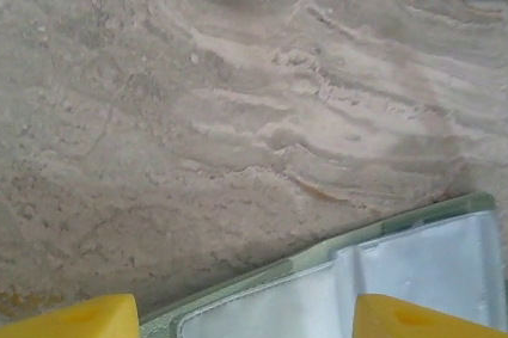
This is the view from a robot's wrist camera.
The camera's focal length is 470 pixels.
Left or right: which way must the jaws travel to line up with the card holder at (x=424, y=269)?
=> For the card holder at (x=424, y=269), it's right.
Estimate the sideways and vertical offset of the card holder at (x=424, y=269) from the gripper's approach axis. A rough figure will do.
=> Shift 3 inches to the right and 2 inches down.
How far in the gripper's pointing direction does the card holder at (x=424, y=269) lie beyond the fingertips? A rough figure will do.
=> Roughly 3 inches.
